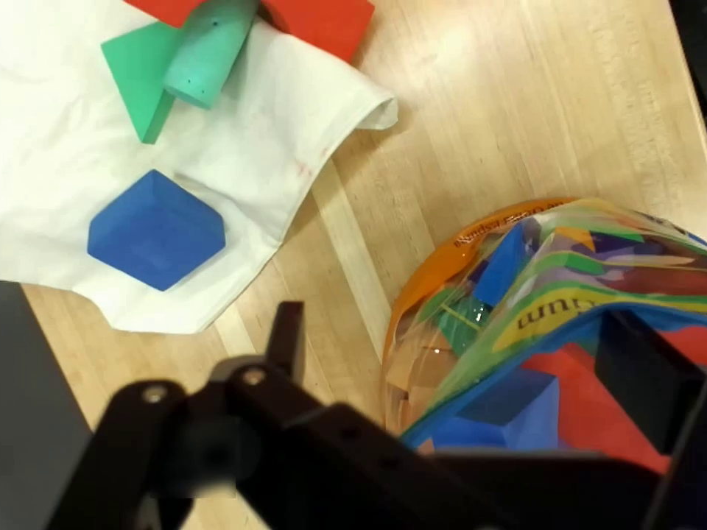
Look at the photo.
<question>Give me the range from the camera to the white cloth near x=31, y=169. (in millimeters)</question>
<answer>Its depth is about 421 mm.</answer>
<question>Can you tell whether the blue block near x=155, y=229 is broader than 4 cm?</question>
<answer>Yep</answer>
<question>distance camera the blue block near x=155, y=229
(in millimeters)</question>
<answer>Roughly 411 mm from the viewpoint.</answer>
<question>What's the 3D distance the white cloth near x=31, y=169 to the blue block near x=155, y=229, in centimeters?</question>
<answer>It comes to 11.1 cm.</answer>
